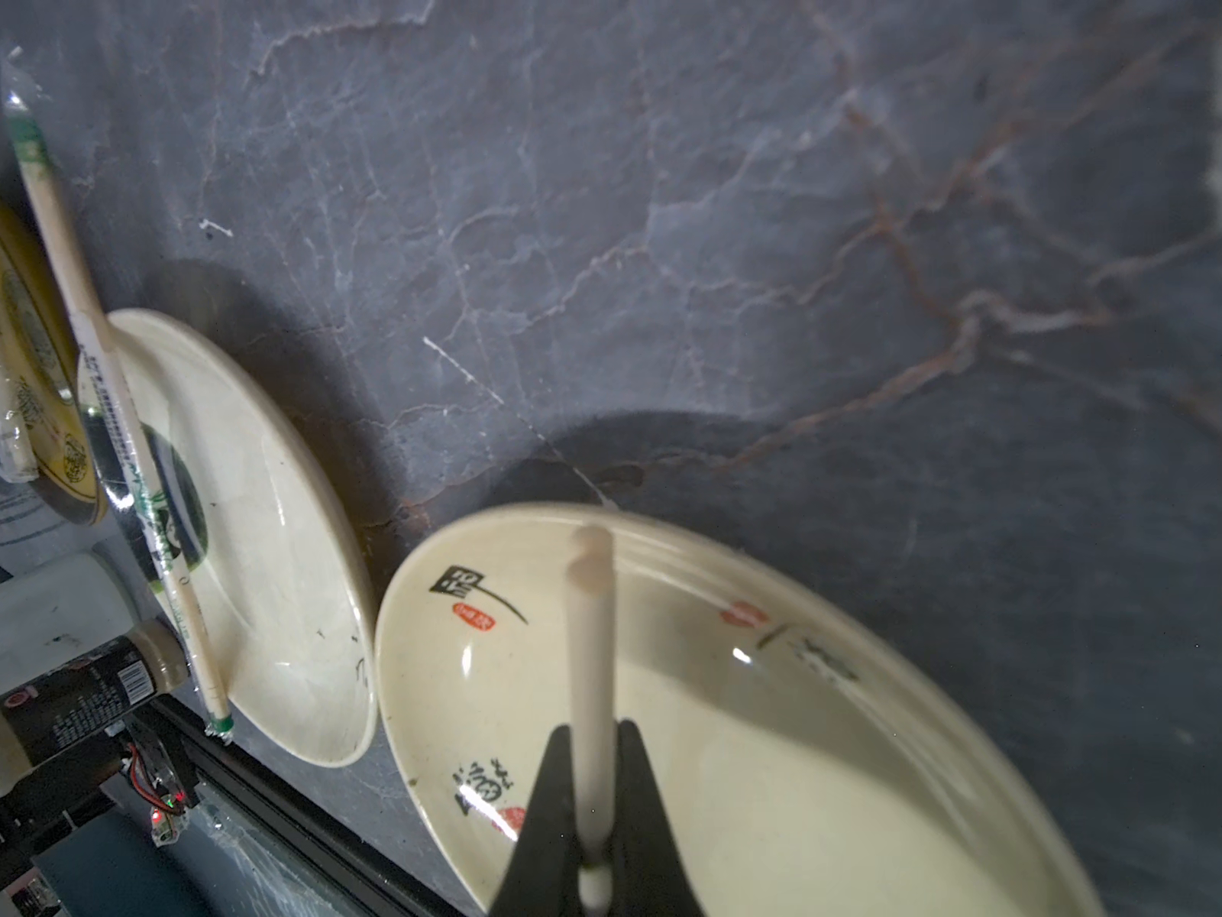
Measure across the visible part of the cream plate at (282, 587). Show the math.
True size ~ 13.2 cm
Opposite edges: (202, 336), (339, 765)
Size in the image = sqrt((339 - 202)**2 + (765 - 336)**2) = 450 px
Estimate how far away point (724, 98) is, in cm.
7.0
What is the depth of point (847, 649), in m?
0.07
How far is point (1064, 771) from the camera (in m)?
0.08
